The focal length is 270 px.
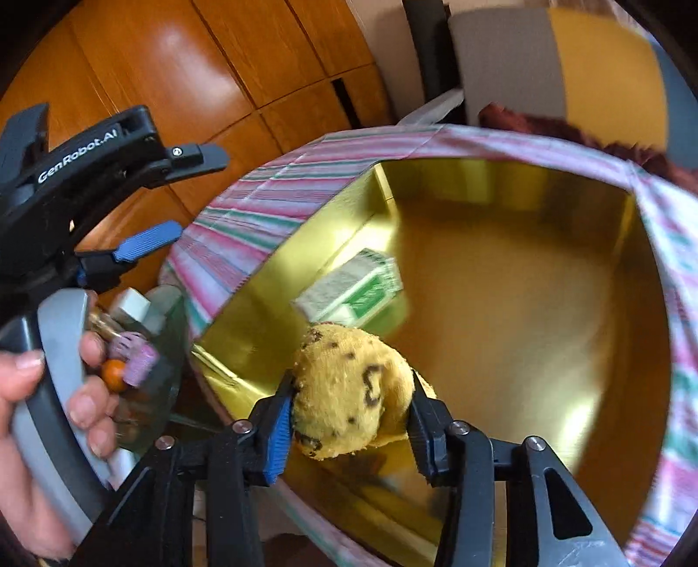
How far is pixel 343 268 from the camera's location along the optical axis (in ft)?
0.620

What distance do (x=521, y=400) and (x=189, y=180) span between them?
2.726ft

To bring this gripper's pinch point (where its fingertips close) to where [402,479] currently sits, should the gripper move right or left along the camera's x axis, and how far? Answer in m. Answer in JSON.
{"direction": "right", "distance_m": 0.028}

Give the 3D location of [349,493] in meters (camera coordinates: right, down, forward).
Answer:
(0.001, 0.104, 0.122)

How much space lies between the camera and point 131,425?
24.2cm

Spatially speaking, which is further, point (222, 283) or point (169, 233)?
point (222, 283)

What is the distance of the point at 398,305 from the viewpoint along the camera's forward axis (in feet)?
0.639

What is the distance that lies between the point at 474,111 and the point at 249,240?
86.8 cm

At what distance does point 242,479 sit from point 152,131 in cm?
12.0

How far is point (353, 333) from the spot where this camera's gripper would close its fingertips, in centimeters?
3.8

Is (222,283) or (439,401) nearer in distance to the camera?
(439,401)

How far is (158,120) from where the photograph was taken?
18.00 inches

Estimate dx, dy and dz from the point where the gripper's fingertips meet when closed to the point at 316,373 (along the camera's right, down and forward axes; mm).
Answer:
(-12, -12, -37)

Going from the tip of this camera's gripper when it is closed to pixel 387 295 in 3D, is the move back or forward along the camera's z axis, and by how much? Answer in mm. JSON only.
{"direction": "forward", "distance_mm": 59}

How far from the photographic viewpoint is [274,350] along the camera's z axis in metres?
0.212

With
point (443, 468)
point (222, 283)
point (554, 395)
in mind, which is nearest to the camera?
point (443, 468)

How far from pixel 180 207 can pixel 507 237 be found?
2.506 feet

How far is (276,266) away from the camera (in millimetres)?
216

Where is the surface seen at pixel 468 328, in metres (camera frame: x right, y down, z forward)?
(0.079, 0.015, 0.161)

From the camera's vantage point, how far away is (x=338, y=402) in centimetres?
8.6

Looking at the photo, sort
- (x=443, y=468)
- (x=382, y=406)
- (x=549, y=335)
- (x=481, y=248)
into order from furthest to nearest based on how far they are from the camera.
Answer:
1. (x=481, y=248)
2. (x=549, y=335)
3. (x=382, y=406)
4. (x=443, y=468)

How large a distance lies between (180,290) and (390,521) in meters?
0.419

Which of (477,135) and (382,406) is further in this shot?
(477,135)

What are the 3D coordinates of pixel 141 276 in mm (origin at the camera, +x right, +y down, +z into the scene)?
(-574, -80, 587)

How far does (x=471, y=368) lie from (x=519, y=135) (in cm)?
40.3

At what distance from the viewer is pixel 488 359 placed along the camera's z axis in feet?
0.470

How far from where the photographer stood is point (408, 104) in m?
1.025
